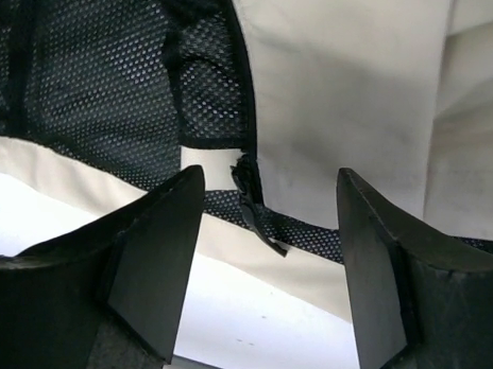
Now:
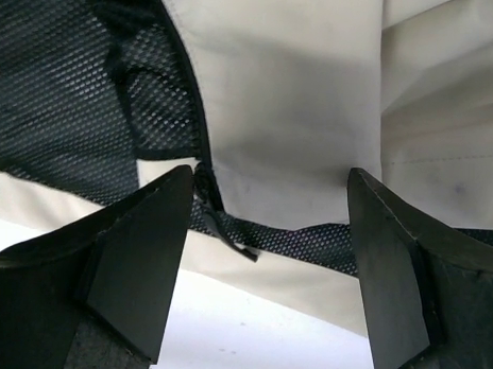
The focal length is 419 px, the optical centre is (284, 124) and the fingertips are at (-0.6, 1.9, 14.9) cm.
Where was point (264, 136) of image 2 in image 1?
[312, 134]
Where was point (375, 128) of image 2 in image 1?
[426, 136]
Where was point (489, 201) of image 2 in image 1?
out of view
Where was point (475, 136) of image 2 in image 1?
out of view
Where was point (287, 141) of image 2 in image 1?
[334, 140]
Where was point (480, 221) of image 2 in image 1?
out of view
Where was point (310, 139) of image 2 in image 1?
[357, 140]
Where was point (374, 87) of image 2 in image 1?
[430, 95]
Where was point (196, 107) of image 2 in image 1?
[246, 100]
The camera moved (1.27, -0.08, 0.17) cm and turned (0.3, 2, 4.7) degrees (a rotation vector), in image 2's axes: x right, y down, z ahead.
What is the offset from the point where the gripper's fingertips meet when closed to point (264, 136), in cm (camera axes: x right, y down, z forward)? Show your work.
In image 1: (312, 134)
Lens distortion: small
With the camera's turn undone = (312, 134) rotated by (-0.3, -2, -4.7) degrees = (298, 134)
Shift in x = 298 - 264 = 34 px
Pixels from centre = 298 - 284 = 14 px
Depth = (focal length * move right - pixels from centre * move ahead) / shift = (419 * 1.27 - 14 * 0.17) / 34 = (532.13 - 2.38) / 34 = 529.75 / 34 = 15.6 cm
Right of the camera = (x - centre x) * depth / focal length = (264 - 284) * 15.6 / 419 = -0.7 cm
Down from the camera = (y - centre y) * depth / focal length = (136 - 124) * 15.6 / 419 = 0.4 cm
From the fingertips = (right, down, depth) - fingertips = (-0.7, 0.4, 15.6) - (-0.6, 1.9, 14.9) = (-0.1, -1.5, 0.7) cm
Would closing now pinch that exact spot? no
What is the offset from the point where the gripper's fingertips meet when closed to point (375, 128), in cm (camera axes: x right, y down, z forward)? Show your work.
In image 1: (426, 136)
Lens distortion: small
With the camera's turn undone = (426, 136) rotated by (-0.3, -2, -4.7) degrees = (410, 127)
Shift in x = 410 - 375 = 35 px
Pixels from centre = 410 - 284 = 126 px
Depth = (focal length * move right - pixels from centre * move ahead) / shift = (419 * 1.27 - 126 * 0.17) / 35 = (532.13 - 21.42) / 35 = 510.71 / 35 = 14.6 cm
Right of the camera = (x - centre x) * depth / focal length = (375 - 284) * 14.6 / 419 = 3.2 cm
Down from the camera = (y - centre y) * depth / focal length = (128 - 124) * 14.6 / 419 = 0.1 cm
From the fingertips = (right, down, depth) - fingertips = (3.2, 0.1, 14.6) - (-0.6, 1.9, 14.9) = (3.8, -1.8, -0.3) cm
Would closing now pinch that exact spot? maybe
